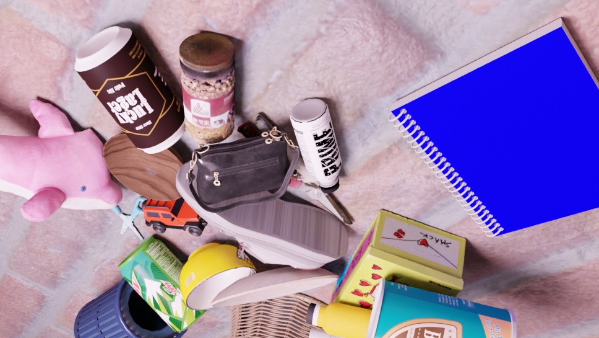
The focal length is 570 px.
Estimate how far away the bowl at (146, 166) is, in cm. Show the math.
Edges: (103, 156), (176, 177)
Real span across the view ≈ 9.9 cm
Span in pixels = √((176 − 103)² + (177 − 156)²) = 76 px
Distance from the camera = focal length × real span ÷ span in pixels = 570 × 9.9 ÷ 76 = 74.2 cm
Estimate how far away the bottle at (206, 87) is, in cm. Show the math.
Edges: (206, 31), (206, 143)
Real span across the view ≈ 11.9 cm
Span in pixels = 143 − 31 = 112 px
Distance from the camera = focal length × real span ÷ span in pixels = 570 × 11.9 ÷ 112 = 60.6 cm
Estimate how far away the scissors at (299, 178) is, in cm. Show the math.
Edges: (254, 118), (348, 225)
Real span across the view ≈ 17.3 cm
Span in pixels = √((348 − 254)² + (225 − 118)²) = 142 px
Distance from the camera = focal length × real span ÷ span in pixels = 570 × 17.3 ÷ 142 = 69.4 cm
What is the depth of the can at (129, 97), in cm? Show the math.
Edges: (92, 37), (174, 144)
Real span across the view ≈ 14.8 cm
Span in pixels = √((174 − 92)² + (144 − 37)²) = 135 px
Distance from the camera = focal length × real span ÷ span in pixels = 570 × 14.8 ÷ 135 = 62.5 cm
